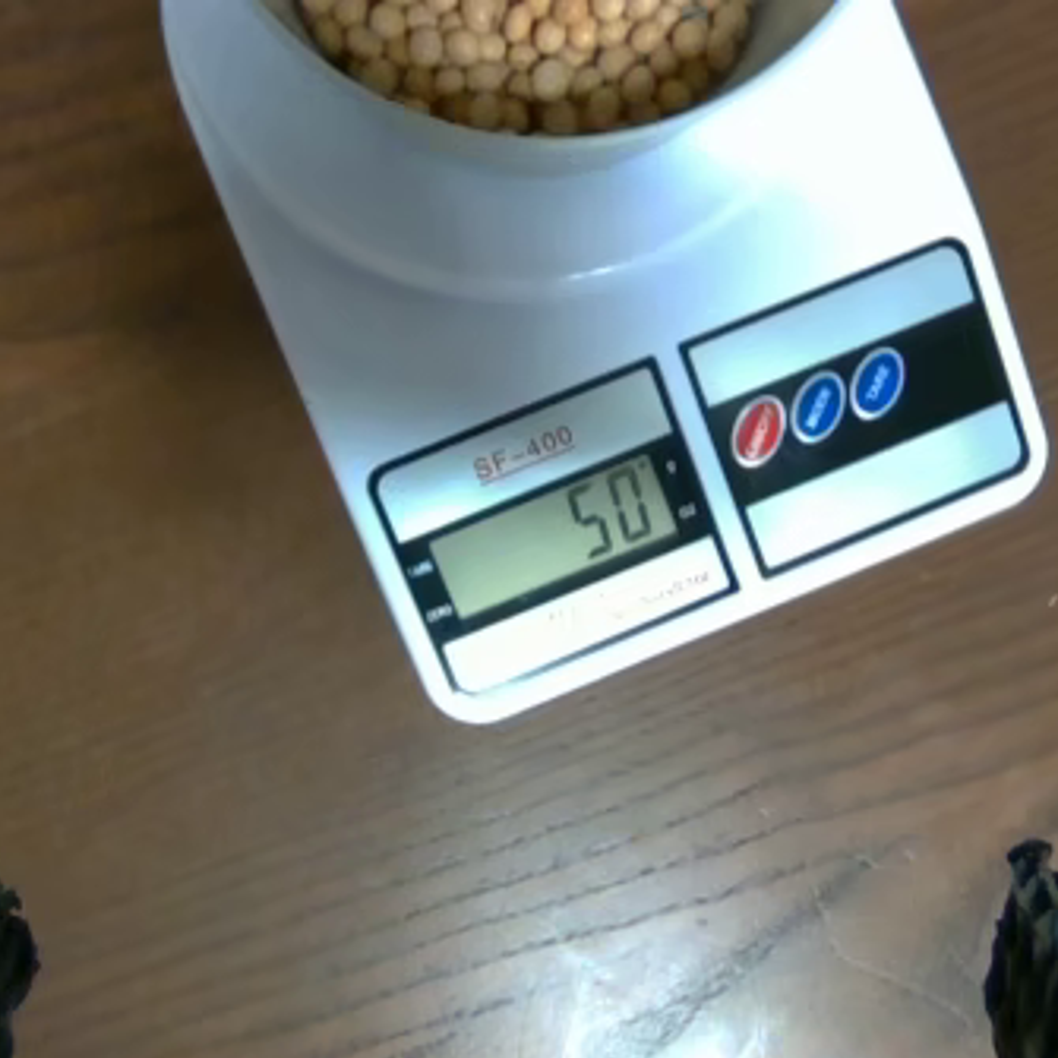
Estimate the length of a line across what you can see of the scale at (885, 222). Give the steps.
Real size ~ 15.1 cm
Opposite edges: (295, 376), (937, 110)
Size in pixels = sqrt((937 - 295)**2 + (376 - 110)**2) = 695 px
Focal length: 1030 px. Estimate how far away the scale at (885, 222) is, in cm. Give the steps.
Depth = focal length * real size / size in pixels = 1030 * 15.1 / 695 = 22.4 cm
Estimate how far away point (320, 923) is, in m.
0.24
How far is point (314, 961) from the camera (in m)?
0.24
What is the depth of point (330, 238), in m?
0.21
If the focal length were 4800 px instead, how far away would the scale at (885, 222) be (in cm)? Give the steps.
Depth = focal length * real size / size in pixels = 4800 * 15.1 / 695 = 104.3 cm
